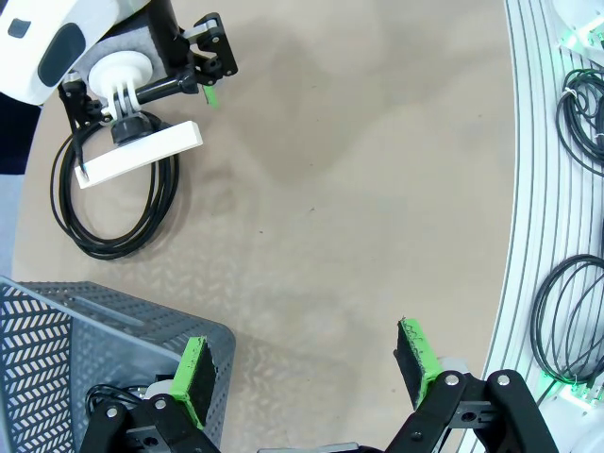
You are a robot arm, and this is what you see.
The depth at point (494, 306) is 32cm.
The straight-line distance between point (93, 133) and point (505, 200) is 46cm.
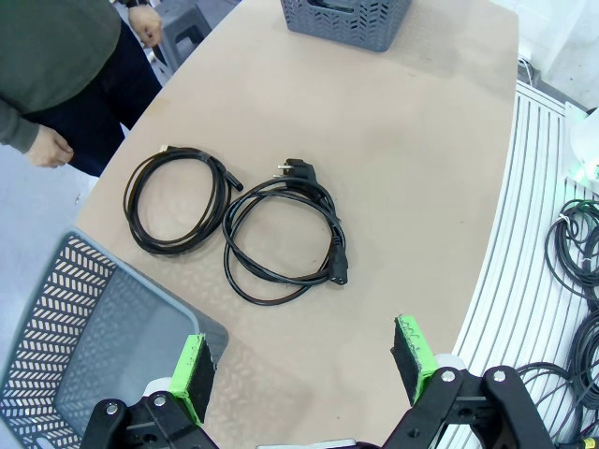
The depth at point (119, 218) is 46cm.
The straight-line distance between point (225, 283) and point (361, 242) is 18cm.
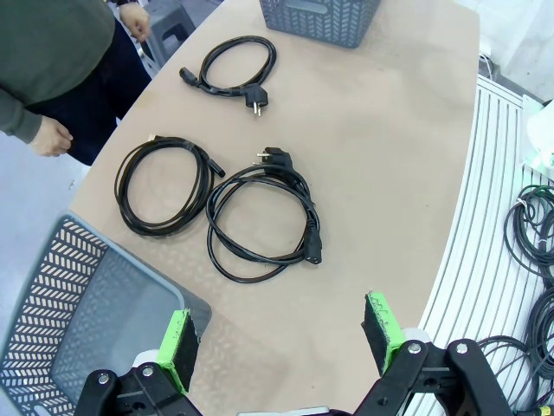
The depth at point (210, 380) is 37cm.
The straight-line distance between point (210, 380) and point (349, 206) is 31cm.
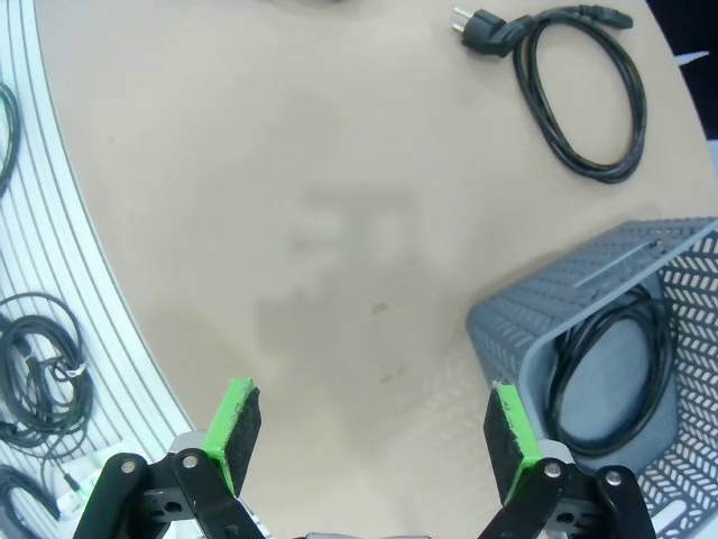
The depth at point (533, 320) is 22cm.
The straight-line distance between point (573, 90) and point (517, 188) is 11cm.
